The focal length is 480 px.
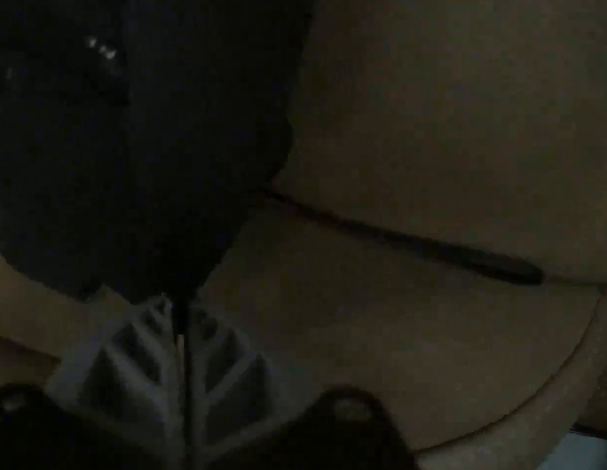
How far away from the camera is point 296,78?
0.128 meters

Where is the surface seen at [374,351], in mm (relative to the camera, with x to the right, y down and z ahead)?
(21, 34, 149)

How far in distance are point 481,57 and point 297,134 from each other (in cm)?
5.5

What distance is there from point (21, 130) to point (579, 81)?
0.141 meters

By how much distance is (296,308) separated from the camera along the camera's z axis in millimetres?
155

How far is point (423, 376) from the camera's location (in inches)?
5.72

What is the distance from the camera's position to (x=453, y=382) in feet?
0.475

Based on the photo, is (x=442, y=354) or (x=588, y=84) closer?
(x=588, y=84)

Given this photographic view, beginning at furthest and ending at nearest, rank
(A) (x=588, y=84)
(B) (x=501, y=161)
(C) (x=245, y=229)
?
(C) (x=245, y=229) > (B) (x=501, y=161) > (A) (x=588, y=84)

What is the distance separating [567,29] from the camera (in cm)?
9.7

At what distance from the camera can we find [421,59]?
11.2 centimetres

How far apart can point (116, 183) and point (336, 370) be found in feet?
0.272

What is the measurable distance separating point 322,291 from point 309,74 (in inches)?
2.69

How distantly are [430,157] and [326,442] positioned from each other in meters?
0.083

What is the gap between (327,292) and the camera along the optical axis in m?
0.159

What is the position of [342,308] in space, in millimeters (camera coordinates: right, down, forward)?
(13, 23, 156)

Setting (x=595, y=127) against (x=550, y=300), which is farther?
(x=550, y=300)

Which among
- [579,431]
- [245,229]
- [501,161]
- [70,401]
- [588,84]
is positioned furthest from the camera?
[579,431]

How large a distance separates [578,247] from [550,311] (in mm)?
28

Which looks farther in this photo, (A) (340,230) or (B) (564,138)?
(A) (340,230)

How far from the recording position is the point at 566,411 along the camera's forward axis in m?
0.155

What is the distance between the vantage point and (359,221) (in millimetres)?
163

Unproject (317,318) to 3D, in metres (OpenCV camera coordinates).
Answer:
(0.005, 0.026, 0.154)
